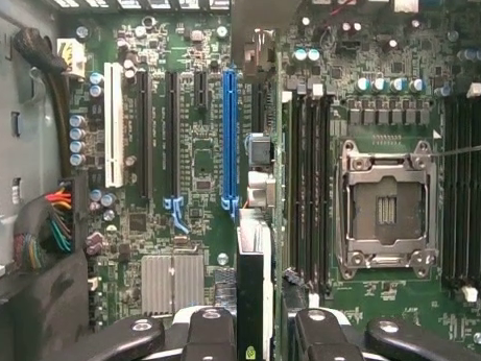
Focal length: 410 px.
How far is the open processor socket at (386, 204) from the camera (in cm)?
30.1
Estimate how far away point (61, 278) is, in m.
0.234
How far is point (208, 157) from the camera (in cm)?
29.9
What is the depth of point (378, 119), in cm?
29.6
